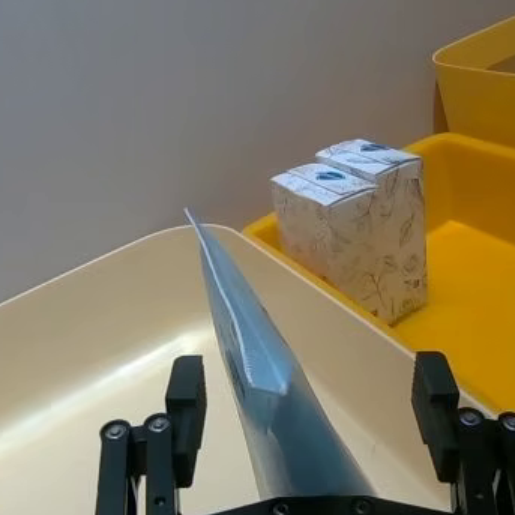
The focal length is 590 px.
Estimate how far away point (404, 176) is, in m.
0.33
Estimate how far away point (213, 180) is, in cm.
39.5
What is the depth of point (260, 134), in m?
0.40
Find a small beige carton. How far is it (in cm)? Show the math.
Location: (400, 278)
Endpoints: (361, 140), (425, 301)
Apparent size = sqrt((425 - 361)^2 + (301 - 140)^2) = 173 px
Real size ≈ 10.7 cm
Distance = focal length * real size / apparent size = 590 * 10.7 / 173 = 36.5 cm
